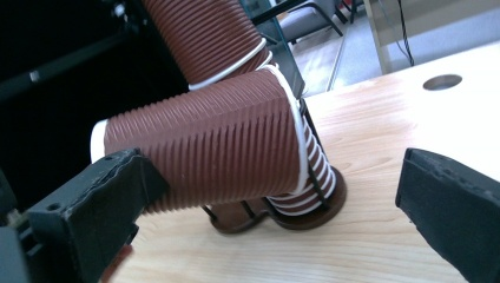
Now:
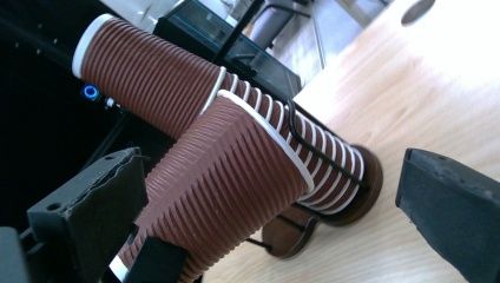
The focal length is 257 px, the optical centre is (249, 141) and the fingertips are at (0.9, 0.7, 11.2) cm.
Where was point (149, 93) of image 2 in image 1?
[187, 26]
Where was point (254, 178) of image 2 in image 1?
[261, 157]
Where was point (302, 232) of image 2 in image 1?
[250, 218]
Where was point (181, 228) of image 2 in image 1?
[175, 163]
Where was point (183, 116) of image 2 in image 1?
[209, 63]
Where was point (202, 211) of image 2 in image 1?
[201, 160]
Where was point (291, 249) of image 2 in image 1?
[233, 228]
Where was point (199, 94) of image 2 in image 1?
[234, 52]
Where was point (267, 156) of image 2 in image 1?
[282, 145]
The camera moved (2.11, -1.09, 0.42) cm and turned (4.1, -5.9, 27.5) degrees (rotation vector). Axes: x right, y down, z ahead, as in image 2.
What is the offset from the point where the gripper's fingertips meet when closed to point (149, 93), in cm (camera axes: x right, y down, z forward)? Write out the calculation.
Same point in image 1: (187, 26)
Lens distortion: small
Corrected for the turn = (187, 26) rotated by (-4.1, 5.9, -27.5) degrees = (175, 83)
Disparity in x = 175 - 149 = 26 px
Pixels from centre = 175 - 249 = -74 px
Depth = (focal length * move right - pixels from centre * move ahead) / disparity = (257 * 2.11 - (-74) * 0.42) / 26 = (542.27 - (-31.08)) / 26 = 573.35 / 26 = 22.1 cm
Right of the camera = (x - centre x) * depth / focal length = (149 - 249) * 22.1 / 257 = -8.6 cm
Down from the camera = (y - centre y) * depth / focal length = (93 - 141) * 22.1 / 257 = -4.1 cm
From the fingertips = (right, down, depth) - fingertips = (-8.6, -4.1, 22.1) - (0.9, 0.7, 11.2) = (-9.5, -4.8, 10.9) cm
Between the fingers? no
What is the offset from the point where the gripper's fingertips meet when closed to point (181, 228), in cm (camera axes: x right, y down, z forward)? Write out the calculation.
Same point in image 1: (175, 163)
Lens distortion: small
Corrected for the turn = (175, 163) rotated by (-4.1, 5.9, -27.5) degrees = (224, 206)
Disparity in x = 224 - 181 = 43 px
Pixels from centre = 224 - 249 = -25 px
Depth = (focal length * move right - pixels from centre * move ahead) / disparity = (257 * 2.11 - (-25) * 0.42) / 43 = (542.27 - (-10.5)) / 43 = 552.77 / 43 = 12.9 cm
Right of the camera = (x - centre x) * depth / focal length = (181 - 249) * 12.9 / 257 = -3.4 cm
Down from the camera = (y - centre y) * depth / focal length = (228 - 141) * 12.9 / 257 = 4.4 cm
From the fingertips = (right, down, depth) - fingertips = (-3.4, 4.4, 12.9) - (0.9, 0.7, 11.2) = (-4.3, 3.7, 1.7) cm
Between the fingers? no
